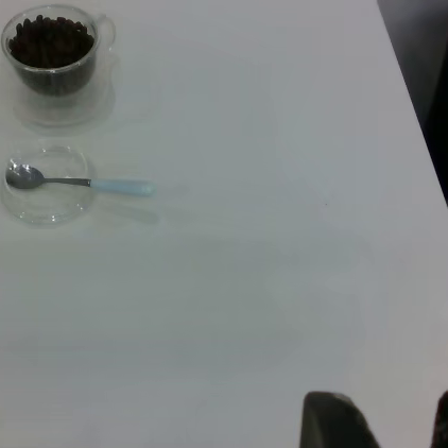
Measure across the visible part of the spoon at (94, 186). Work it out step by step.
Real size ≈ 13.2 cm
Endpoints: (5, 174), (150, 195)
Apparent size = √((150 - 5)² + (195 - 174)²) = 147 px
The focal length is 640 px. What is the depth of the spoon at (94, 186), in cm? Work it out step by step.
Distance from the camera = focal length · real size / apparent size = 640 · 13.2 / 147 = 57.5 cm
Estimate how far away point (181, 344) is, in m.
0.499
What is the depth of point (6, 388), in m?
0.486
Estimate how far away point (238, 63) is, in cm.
65.5
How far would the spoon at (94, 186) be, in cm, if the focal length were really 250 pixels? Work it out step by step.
Distance from the camera = focal length · real size / apparent size = 250 · 13.2 / 147 = 22.4 cm
